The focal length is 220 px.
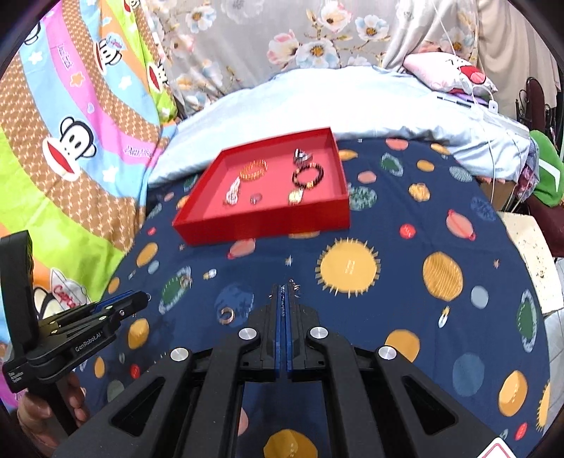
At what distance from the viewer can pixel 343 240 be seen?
9.95 inches

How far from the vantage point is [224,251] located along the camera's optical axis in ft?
0.97

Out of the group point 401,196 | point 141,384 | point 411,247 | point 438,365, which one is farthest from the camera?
point 401,196

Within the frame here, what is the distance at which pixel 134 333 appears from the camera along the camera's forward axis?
0.23m

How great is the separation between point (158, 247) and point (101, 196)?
0.31m

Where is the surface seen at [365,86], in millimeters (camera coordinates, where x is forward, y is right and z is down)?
(691, 337, -616)

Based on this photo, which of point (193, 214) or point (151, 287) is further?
point (193, 214)

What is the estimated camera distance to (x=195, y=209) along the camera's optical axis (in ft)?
1.12

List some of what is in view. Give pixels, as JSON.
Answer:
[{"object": "pink pillow", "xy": [448, 76]}]

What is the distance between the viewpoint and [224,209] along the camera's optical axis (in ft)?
1.19

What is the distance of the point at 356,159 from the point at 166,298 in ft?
1.27

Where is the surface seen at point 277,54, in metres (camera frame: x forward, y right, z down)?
(0.831, -0.029, -0.942)

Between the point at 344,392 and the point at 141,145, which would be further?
the point at 141,145

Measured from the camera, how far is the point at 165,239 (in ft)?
1.18

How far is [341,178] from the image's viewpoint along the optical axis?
11.43 inches

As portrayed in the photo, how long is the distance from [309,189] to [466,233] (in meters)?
0.24

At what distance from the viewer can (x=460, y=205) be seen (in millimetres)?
238

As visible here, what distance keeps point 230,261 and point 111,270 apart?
1.119 ft
